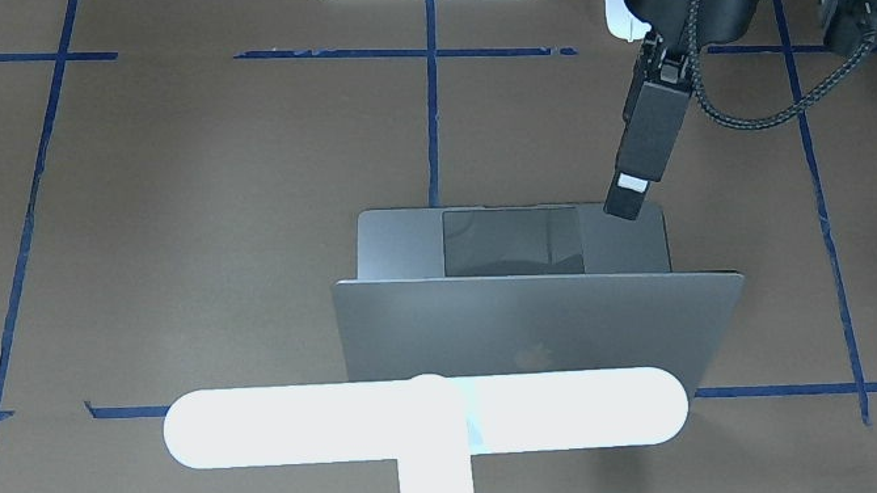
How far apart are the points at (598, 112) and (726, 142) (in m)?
0.14
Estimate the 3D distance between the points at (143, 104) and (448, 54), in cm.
32.9
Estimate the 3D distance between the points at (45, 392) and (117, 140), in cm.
27.1
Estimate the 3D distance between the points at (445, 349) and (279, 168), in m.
0.33
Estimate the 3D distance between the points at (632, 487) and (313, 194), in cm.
42.4
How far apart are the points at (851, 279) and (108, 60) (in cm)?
81.1
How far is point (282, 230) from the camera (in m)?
0.90
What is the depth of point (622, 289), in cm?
67.1
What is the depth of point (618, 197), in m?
0.54
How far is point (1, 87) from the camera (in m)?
0.96
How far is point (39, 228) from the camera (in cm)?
88.8
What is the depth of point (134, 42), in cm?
98.2
